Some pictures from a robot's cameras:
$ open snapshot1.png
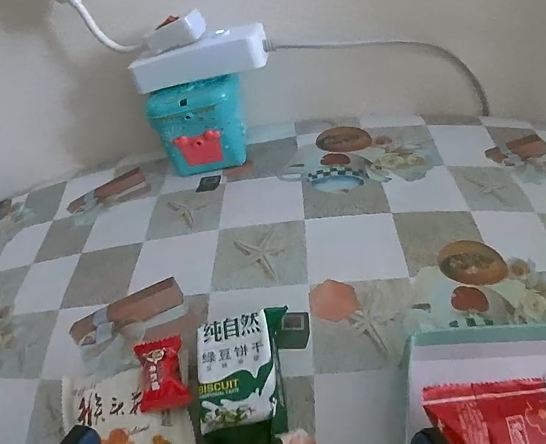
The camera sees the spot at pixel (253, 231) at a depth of 0.28 m.
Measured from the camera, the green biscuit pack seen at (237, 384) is 0.17 m away.
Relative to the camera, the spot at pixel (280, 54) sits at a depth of 0.34 m.
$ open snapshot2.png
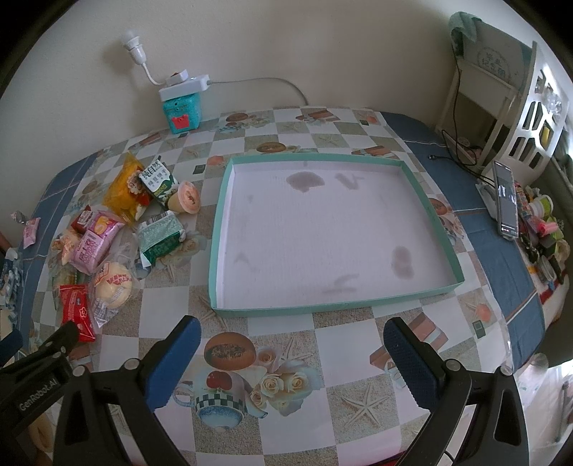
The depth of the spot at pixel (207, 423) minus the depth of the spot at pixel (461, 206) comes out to -0.17 m.
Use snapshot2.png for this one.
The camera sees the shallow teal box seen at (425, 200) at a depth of 0.28 m.
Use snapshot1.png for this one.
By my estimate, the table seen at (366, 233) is 0.26 m from the camera.
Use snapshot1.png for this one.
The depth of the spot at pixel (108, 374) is 0.21 m.
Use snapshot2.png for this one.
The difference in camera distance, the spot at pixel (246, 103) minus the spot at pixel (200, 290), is 0.22 m.
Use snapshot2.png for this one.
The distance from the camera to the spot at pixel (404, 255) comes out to 0.26 m.
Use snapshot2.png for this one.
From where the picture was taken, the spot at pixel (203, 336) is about 0.20 m away.
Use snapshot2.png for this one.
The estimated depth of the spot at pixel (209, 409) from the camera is 0.16 m.
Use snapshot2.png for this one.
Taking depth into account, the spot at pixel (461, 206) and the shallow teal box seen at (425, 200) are 0.13 m apart.
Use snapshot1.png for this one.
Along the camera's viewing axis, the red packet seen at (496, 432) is 0.12 m out.
